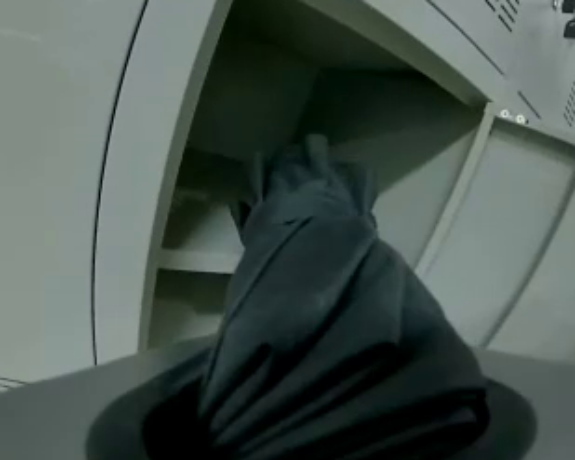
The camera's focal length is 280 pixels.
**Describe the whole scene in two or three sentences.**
A dark, gathered piece of fabric fills the lower middle of the view, with folds running along it. Behind it is an open, pale grey storage compartment with shelves inside, and more pale panels are on either side. The lighting is dim and the view is tilted.

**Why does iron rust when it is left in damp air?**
Iron reacts with oxygen and water to form hydrated iron oxide, which is rust.

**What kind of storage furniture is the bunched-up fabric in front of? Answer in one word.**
Locker

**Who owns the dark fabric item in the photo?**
The photo can't tell us who owns the dark fabric item.

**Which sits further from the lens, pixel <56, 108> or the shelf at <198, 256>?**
the shelf at <198, 256>

